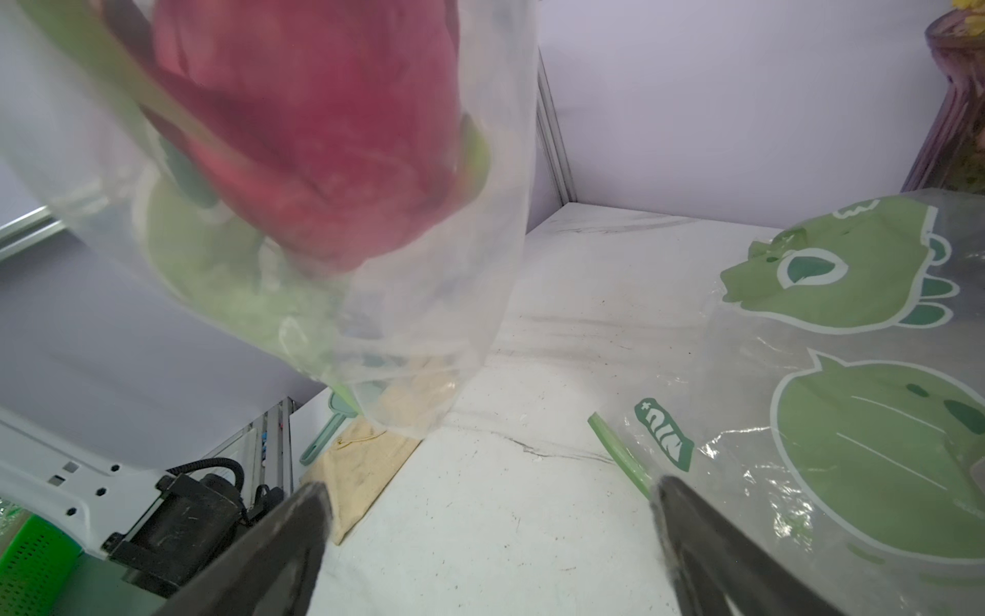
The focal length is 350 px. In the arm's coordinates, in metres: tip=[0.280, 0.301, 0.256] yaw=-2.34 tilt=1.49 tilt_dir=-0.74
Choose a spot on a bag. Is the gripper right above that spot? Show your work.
Bag: at (746, 513)
Where the gripper would land: below the picture
Offset right in the picture ≈ 0.105 m
Offset up in the picture ≈ 0.064 m
Picture right, in the arm's axes = (cos(yaw), sin(yaw)) = (cos(-2.34), sin(-2.34)) = (-0.696, -0.718)
Picture up, in the arm's axes = (-sin(yaw), cos(yaw)) = (0.718, -0.696)
Move = offset right * picture right + offset up * picture up = 0.105 * (-0.696, -0.718) + 0.064 * (0.718, -0.696) = (-0.027, -0.120) m
Goal = tip + move = (0.280, 0.301) + (-0.027, -0.120) = (0.253, 0.181) m
Length of the move = sqrt((-0.027)^2 + (-0.120)^2) = 0.123 m
Lined up (within 0.02 m)? 0.123 >= 0.02, so no
